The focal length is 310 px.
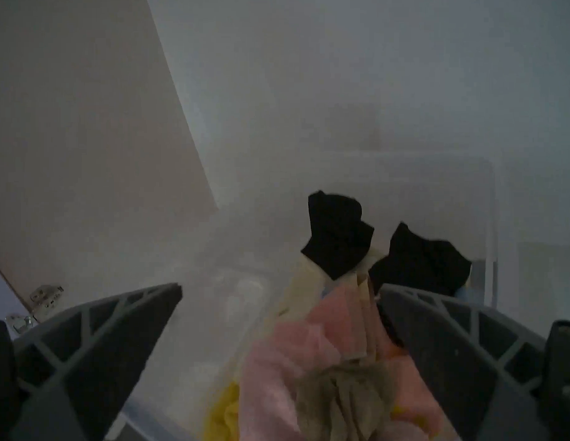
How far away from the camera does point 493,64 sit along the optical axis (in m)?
0.394

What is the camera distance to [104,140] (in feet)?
1.894

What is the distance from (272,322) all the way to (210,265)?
26.2 centimetres

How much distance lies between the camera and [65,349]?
0.228ft

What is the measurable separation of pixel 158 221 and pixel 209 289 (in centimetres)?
25.3

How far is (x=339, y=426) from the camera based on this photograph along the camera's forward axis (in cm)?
22.9

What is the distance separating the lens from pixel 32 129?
0.461 meters

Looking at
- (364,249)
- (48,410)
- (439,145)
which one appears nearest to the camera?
(48,410)

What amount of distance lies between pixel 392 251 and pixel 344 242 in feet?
0.224

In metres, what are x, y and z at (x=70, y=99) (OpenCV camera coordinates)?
(-0.400, -0.223, 0.506)

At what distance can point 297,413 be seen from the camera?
9.79 inches

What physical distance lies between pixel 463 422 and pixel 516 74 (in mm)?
508

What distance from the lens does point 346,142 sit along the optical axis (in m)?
0.578

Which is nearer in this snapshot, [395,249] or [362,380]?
[362,380]

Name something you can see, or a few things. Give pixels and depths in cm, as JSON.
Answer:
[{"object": "khaki socks", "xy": [343, 415], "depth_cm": 23.6}]

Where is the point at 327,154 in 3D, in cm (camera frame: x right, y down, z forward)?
(8.8, -13.5, 61.3)

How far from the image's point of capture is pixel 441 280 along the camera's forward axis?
14.12 inches

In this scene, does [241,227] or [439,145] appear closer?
[439,145]
